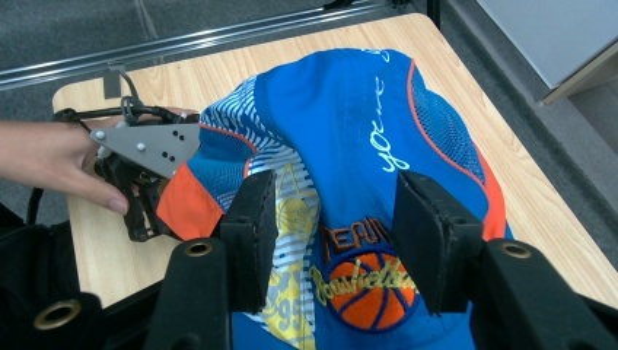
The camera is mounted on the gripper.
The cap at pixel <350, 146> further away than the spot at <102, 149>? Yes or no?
no

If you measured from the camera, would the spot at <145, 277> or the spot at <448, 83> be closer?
the spot at <145, 277>

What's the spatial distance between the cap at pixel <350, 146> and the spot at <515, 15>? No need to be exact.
approximately 1558 millimeters

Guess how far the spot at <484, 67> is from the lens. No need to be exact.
approximately 1390 millimeters

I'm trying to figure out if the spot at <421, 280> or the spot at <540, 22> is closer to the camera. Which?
the spot at <421, 280>

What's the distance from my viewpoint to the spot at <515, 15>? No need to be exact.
approximately 1284 millimeters

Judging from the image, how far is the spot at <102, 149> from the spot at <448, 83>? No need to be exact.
approximately 477 millimeters

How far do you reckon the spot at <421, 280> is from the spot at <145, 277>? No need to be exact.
approximately 334 millimeters

